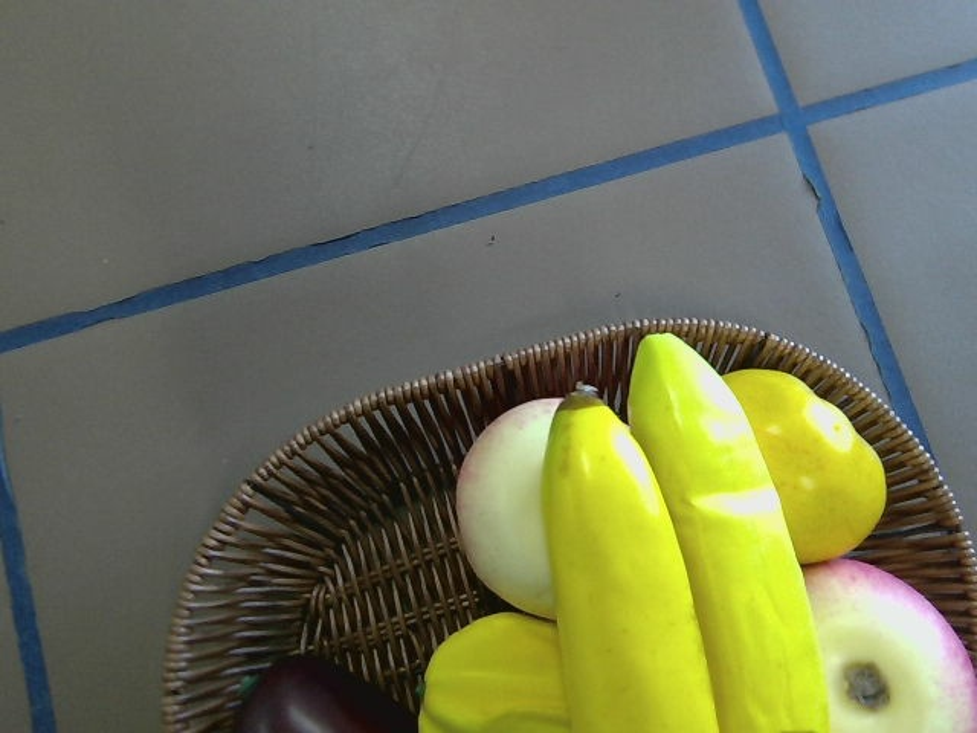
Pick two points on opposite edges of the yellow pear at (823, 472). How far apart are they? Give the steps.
Real span: about 6.7 cm
Opposite edges: (783, 373), (855, 548)
Span in the image = sqrt((855 - 783)^2 + (548 - 373)^2) = 189 px
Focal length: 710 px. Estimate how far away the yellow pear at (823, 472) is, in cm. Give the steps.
Distance = focal length * real span / span in the image = 710 * 6.7 / 189 = 25.2 cm
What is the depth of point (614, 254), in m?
0.336
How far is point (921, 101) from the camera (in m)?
0.349
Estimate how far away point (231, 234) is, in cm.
33.6
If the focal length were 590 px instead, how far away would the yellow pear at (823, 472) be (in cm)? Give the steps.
Distance = focal length * real span / span in the image = 590 * 6.7 / 189 = 20.9 cm
